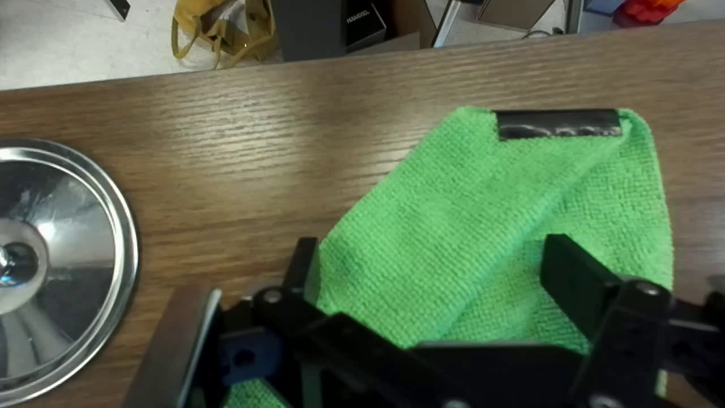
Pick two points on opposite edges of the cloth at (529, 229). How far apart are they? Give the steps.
True size ≈ 13.3 cm
Endpoints: (335, 227), (670, 232)
Size in the image = √((670 − 335)² + (232 − 227)²) = 335 px
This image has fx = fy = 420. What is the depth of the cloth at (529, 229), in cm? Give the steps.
Depth = focal length × true size / size in the image = 420 × 13.3 / 335 = 16.7 cm
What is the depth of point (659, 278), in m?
0.16
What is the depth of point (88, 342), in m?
0.16
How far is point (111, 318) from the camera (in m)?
0.16
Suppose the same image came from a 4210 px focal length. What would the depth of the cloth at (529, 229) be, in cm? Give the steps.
Depth = focal length × true size / size in the image = 4210 × 13.3 / 335 = 167.1 cm
